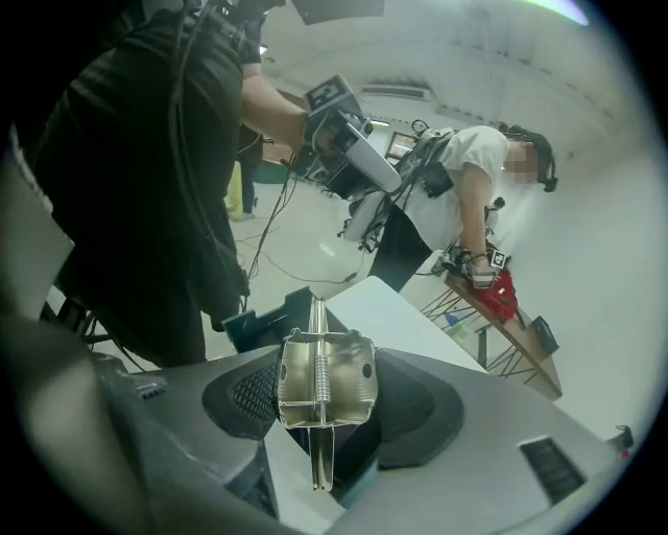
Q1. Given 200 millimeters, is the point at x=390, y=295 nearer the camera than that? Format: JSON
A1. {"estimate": false}

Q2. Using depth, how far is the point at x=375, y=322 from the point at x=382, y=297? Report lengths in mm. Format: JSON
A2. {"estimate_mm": 84}

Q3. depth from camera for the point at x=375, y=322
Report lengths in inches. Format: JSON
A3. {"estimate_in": 12.8}

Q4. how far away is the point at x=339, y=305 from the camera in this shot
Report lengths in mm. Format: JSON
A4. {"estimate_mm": 336}

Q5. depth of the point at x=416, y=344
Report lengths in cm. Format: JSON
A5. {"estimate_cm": 30.6}

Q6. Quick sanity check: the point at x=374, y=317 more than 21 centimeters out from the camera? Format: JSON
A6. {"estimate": true}

